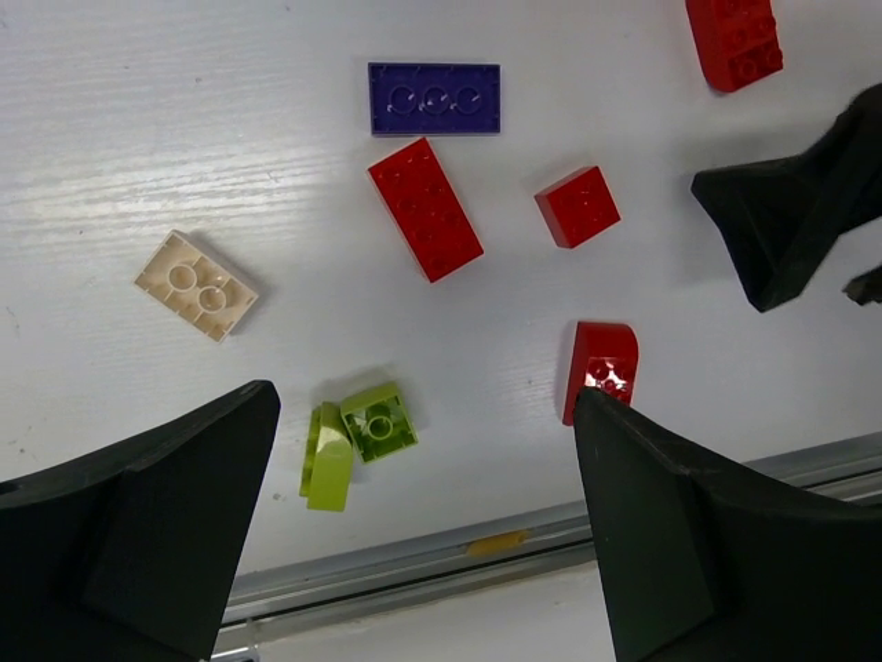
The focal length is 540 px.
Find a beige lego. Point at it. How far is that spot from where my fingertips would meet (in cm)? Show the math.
Where the fingertips would meet: pixel (418, 396), depth ≈ 14.9 cm
Beige lego: pixel (179, 276), depth ≈ 24.8 cm
Forward = object depth − fingertip depth = 24.8 − 14.9 = 9.9 cm
Right of the fingertips ≈ -11.4 cm
Down from the fingertips ≈ -4.4 cm
Distance = √(forward² + right² + down²) = √(9.9² + (-11.4)² + (-4.4)²) = 15.7 cm
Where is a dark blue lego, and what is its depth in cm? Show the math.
Pixel: (418, 99)
Edges: (371, 99), (499, 99)
Span in pixels = 499 − 371 = 128 px
Real span ≈ 6.3 cm
Distance = focal length × real span / span in pixels = 540 × 6.3 / 128 = 26.6 cm
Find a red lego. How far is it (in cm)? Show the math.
Pixel: (411, 182)
Edges: (396, 153), (457, 268)
Span in pixels = √((457 − 396)² + (268 − 153)²) = 130 px
Real span ≈ 6.2 cm
Distance = focal length × real span / span in pixels = 540 × 6.2 / 130 = 25.8 cm
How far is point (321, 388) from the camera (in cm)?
29.2
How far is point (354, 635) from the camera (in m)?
0.326
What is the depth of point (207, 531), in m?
0.107
